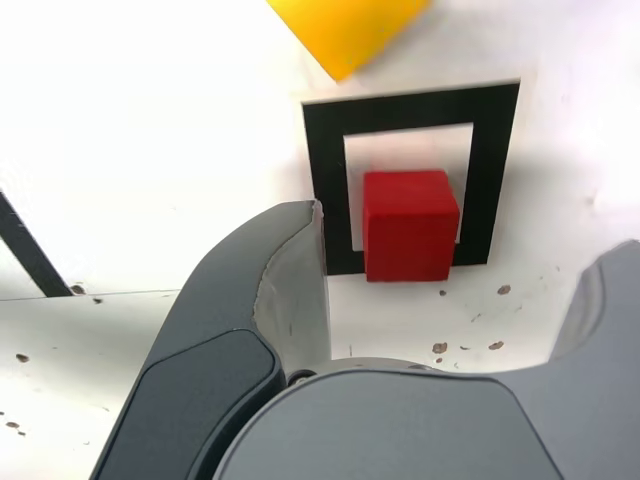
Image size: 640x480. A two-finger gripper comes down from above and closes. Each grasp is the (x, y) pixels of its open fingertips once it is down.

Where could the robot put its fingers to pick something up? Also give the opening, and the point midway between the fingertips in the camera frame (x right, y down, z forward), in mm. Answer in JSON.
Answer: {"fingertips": [[341, 214], [461, 213]], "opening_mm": 61, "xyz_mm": [43, -14, 199]}

